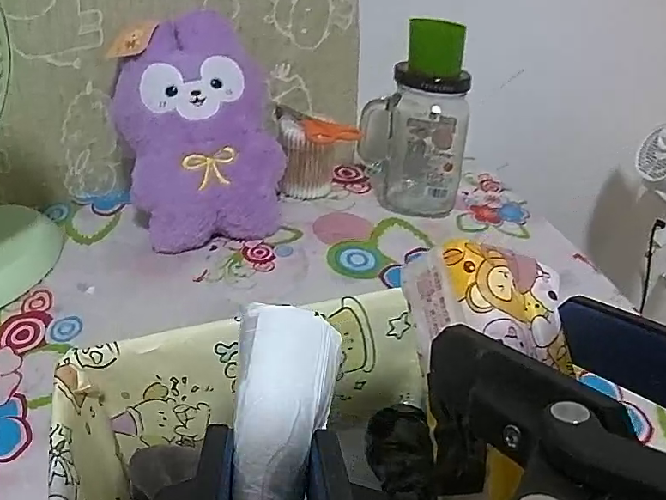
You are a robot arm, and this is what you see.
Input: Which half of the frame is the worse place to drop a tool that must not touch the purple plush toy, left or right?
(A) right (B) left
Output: (B)
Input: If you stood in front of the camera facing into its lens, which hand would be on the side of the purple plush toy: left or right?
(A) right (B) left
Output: (A)
